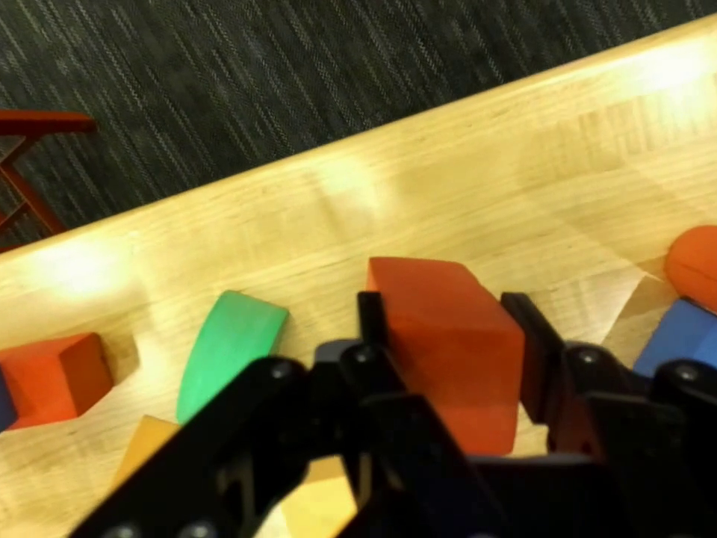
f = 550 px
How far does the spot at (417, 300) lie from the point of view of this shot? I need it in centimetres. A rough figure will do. 16 centimetres
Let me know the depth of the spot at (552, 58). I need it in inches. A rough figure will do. 45 inches
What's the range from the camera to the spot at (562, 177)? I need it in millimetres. 274 millimetres
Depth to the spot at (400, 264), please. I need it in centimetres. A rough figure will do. 20 centimetres
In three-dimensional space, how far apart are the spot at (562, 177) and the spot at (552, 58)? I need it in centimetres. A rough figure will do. 99 centimetres
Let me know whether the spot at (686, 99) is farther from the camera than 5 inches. Yes
